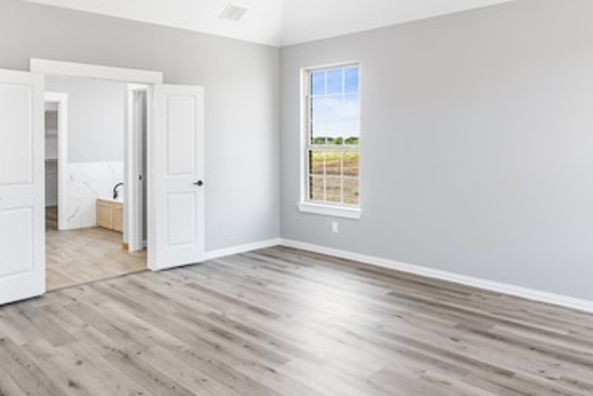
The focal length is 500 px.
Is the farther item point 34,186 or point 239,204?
point 239,204

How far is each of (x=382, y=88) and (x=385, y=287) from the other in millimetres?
2231

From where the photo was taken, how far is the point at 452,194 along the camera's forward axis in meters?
5.46

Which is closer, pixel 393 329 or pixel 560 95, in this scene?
pixel 393 329

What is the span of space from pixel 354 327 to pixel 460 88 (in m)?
2.73

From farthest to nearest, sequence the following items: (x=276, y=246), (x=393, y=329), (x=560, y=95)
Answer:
(x=276, y=246)
(x=560, y=95)
(x=393, y=329)

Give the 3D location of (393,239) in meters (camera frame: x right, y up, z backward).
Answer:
(1.05, -0.47, -5.89)

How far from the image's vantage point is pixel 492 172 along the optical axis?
17.0 feet

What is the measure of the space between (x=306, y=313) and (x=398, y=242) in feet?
6.39

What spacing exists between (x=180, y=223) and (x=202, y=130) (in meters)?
1.11

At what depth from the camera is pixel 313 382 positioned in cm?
304

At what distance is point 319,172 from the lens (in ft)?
22.0

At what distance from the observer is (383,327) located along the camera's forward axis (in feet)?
13.2

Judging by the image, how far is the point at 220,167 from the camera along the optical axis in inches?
242

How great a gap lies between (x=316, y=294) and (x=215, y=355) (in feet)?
5.40

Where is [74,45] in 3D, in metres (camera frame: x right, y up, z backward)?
(-2.13, 1.47, -4.57)

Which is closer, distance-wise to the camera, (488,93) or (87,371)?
(87,371)

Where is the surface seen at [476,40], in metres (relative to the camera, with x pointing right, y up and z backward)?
(1.68, 1.50, -5.19)

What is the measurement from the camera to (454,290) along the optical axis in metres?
5.12

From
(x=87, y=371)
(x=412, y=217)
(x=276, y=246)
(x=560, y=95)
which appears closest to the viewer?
(x=87, y=371)

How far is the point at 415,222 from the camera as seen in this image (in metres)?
5.71

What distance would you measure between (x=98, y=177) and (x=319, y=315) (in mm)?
5840

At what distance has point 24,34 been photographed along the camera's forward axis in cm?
418
